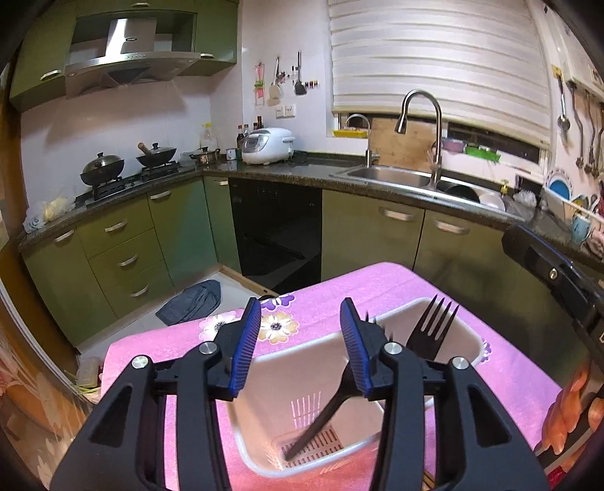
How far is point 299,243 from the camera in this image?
1.087m

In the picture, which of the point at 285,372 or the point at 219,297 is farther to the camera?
the point at 219,297

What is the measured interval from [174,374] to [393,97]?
1.479 metres

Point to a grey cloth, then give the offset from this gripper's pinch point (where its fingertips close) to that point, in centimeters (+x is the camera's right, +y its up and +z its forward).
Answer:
(193, 302), offset (-70.9, -32.9, 127.4)

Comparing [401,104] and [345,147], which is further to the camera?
[345,147]

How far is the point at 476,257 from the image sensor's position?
607 mm

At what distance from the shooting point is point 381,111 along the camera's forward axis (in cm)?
113.7

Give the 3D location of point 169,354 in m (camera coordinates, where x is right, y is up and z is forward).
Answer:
(-0.187, -0.152, 0.272)

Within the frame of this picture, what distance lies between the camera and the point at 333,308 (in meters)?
0.362

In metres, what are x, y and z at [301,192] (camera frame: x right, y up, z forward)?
(0.005, 0.231, 0.958)

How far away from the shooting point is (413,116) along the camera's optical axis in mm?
1048

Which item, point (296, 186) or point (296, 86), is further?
point (296, 86)

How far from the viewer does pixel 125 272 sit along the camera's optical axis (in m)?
1.079

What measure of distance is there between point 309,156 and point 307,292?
1.290m

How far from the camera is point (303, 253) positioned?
1.097 metres

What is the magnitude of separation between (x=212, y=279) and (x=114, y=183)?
990 mm

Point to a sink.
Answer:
[393, 176]

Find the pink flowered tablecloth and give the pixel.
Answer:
(332, 291)

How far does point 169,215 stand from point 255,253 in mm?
589

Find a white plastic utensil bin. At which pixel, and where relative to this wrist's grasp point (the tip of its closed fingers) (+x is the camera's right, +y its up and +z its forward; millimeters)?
(468, 338), offset (105, -21, -22)

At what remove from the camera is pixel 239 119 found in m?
1.607
